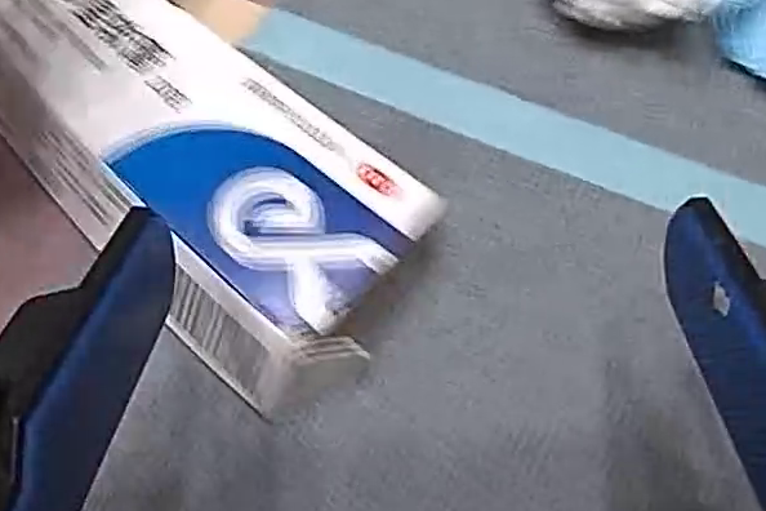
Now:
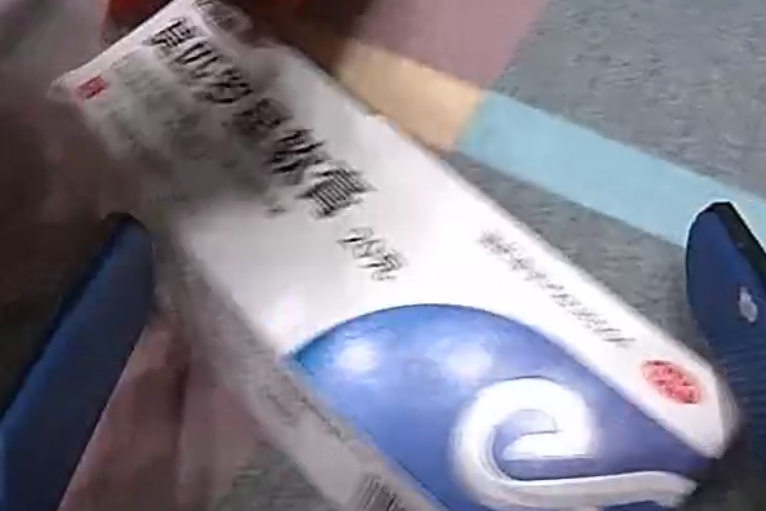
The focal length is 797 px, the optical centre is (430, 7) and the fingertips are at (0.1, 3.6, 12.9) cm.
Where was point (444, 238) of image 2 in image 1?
[218, 83]
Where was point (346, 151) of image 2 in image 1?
[154, 30]
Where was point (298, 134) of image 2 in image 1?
[120, 17]
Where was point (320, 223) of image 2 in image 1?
[131, 74]
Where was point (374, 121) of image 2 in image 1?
[179, 14]
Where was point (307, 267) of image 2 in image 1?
[118, 102]
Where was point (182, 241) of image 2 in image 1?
[31, 90]
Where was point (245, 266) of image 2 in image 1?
[75, 103]
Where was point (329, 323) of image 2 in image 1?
[130, 136]
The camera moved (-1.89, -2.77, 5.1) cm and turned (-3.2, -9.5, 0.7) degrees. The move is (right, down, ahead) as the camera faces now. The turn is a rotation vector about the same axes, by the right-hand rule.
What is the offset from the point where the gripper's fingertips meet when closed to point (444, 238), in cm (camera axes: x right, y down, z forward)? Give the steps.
In image 1: (218, 83)
Lens distortion: small
With the camera's turn undone = (218, 83) rotated by (3.2, 9.5, -0.7) degrees = (356, 38)
Parallax in y = 38 - 238 = -200 px
Pixels from centre = 38 - 7 = 31 px
Depth = (focal length · move down - pixels from centre · move ahead) / parallax = (797 · (-2.77) - 31 · 5.1) / (-200) = (-2207.69 - 158.1) / (-200) = -2365.79 / (-200) = 11.8 cm
Right of the camera = (x - centre x) · depth / focal length = (444 - 430) · 11.8 / 797 = 0.2 cm
Down from the camera = (y - centre y) · depth / focal length = (238 - 7) · 11.8 / 797 = 3.4 cm
From the fingertips = (right, down, depth) - fingertips = (0.2, 3.4, 11.8) - (0.1, 3.6, 12.9) = (0.1, -0.2, -1.1) cm
Between the fingers? yes
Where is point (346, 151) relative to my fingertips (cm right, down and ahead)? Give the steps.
In image 1: (154, 30)
Lens distortion: small
With the camera's turn undone = (154, 30) rotated by (3.2, 9.5, -0.7) degrees = (295, -12)
Parallax in y = -12 - 151 = -163 px
Pixels from centre = -12 - 7 = -19 px
Depth = (focal length · move down - pixels from centre · move ahead) / parallax = (797 · (-2.77) - (-19) · 5.1) / (-163) = (-2207.69 - (-96.9)) / (-163) = -2110.79 / (-163) = 12.9 cm
Right of the camera = (x - centre x) · depth / focal length = (346 - 430) · 12.9 / 797 = -1.4 cm
Down from the camera = (y - centre y) · depth / focal length = (151 - 7) · 12.9 / 797 = 2.3 cm
From the fingertips = (right, down, depth) - fingertips = (-1.4, 2.3, 12.9) - (0.1, 3.6, 12.9) = (-1.5, -1.3, 0.0) cm
Between the fingers? maybe
